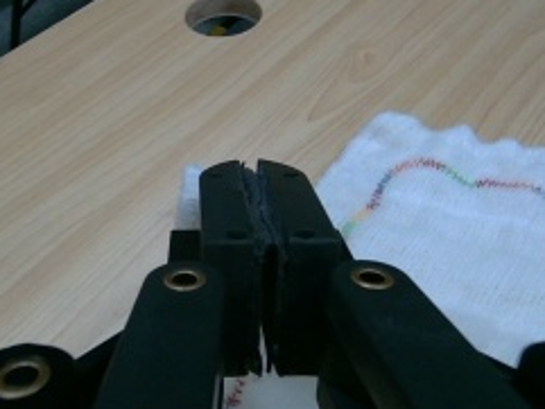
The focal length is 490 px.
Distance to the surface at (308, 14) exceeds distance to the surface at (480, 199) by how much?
Close to 3.5 inches.

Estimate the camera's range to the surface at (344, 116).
Around 10.4 inches.

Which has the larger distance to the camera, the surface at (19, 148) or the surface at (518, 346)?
Farther: the surface at (19, 148)

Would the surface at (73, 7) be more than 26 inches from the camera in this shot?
yes

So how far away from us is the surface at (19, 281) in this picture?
It's roughly 7.8 inches from the lens.

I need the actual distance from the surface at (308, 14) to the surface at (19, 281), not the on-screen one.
~9.3 inches

